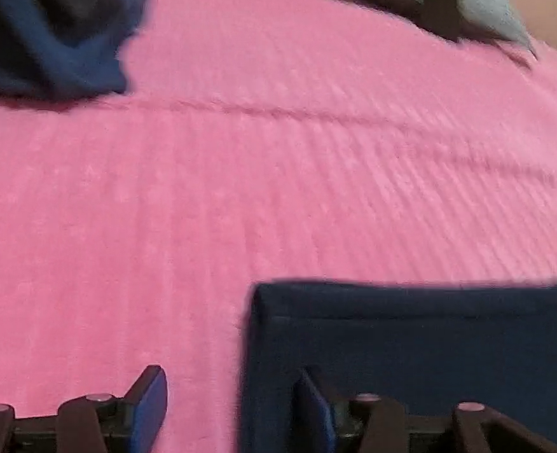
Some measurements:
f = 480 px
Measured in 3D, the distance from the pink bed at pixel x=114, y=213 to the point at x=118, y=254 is 2.8 centimeters.
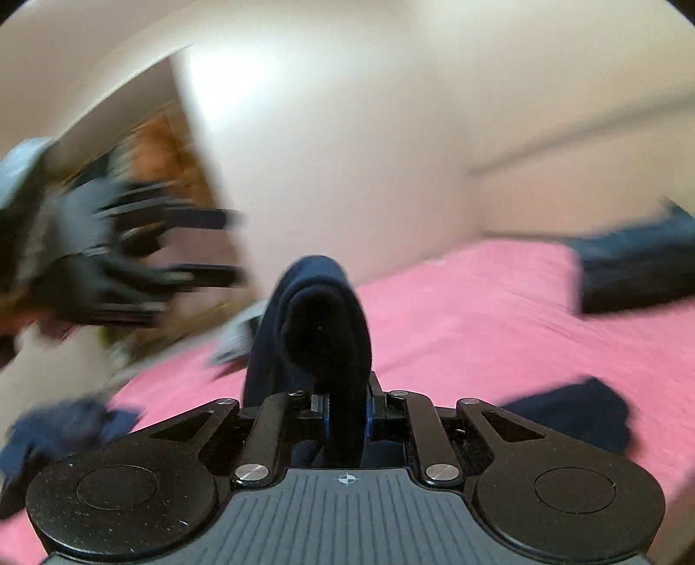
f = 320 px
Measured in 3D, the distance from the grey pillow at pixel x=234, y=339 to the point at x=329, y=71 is 146.5 centimeters.
